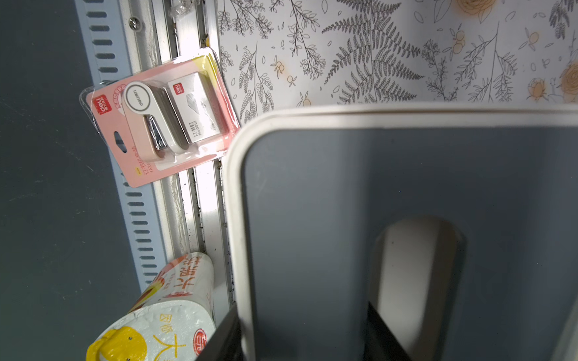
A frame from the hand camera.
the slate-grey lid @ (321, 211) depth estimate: 6.6 cm.
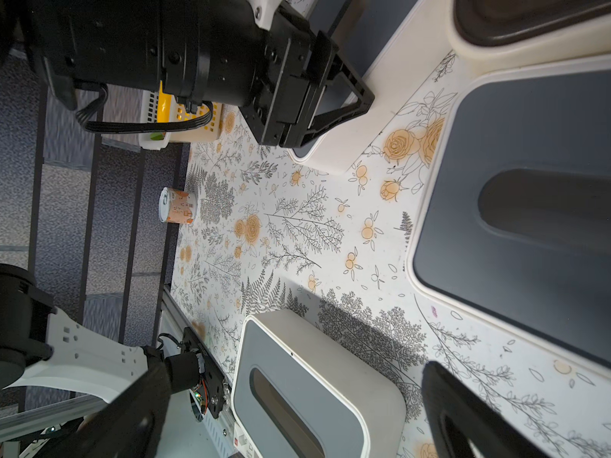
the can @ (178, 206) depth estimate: 56.1 cm.
